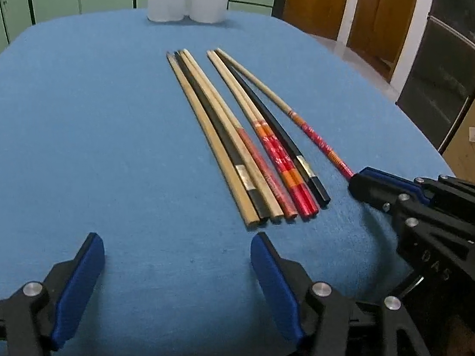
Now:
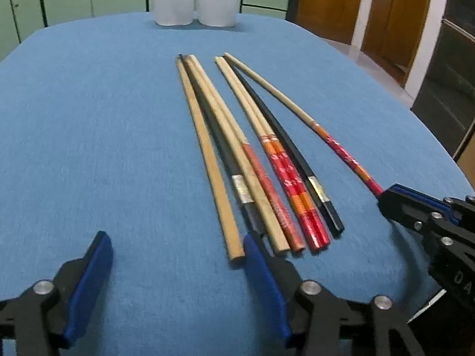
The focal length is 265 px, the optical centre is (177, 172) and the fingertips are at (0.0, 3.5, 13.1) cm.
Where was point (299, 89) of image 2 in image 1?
[286, 81]
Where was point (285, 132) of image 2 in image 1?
[274, 118]
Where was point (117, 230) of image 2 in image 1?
[114, 219]
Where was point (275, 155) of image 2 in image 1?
[266, 137]
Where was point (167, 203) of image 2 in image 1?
[163, 189]
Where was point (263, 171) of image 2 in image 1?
[256, 151]
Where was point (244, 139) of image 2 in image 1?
[237, 124]
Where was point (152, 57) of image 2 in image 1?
[145, 53]
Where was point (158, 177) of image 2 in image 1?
[154, 165]
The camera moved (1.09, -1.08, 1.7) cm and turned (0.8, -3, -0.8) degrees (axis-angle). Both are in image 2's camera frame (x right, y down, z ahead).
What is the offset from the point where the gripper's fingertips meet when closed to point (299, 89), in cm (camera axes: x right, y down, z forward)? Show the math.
In image 1: (286, 81)
Lens distortion: too large to triangulate
Estimated depth ≈ 24.6 cm
Right of the camera ≈ 12.7 cm
Down from the camera ≈ -8.7 cm
From the fingertips = (right, down, depth) − fingertips = (12.7, -8.7, 24.6) − (0.0, 3.5, 13.1) = (12.7, -12.2, 11.5) cm
Between the fingers? no
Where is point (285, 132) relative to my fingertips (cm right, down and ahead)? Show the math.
In image 1: (274, 118)
Lens distortion: too large to triangulate
Estimated depth ≈ 18.3 cm
Right of the camera ≈ 8.0 cm
Down from the camera ≈ -2.9 cm
From the fingertips = (right, down, depth) − fingertips = (8.0, -2.9, 18.3) − (0.0, 3.5, 13.1) = (8.0, -6.4, 5.2) cm
Between the fingers? no
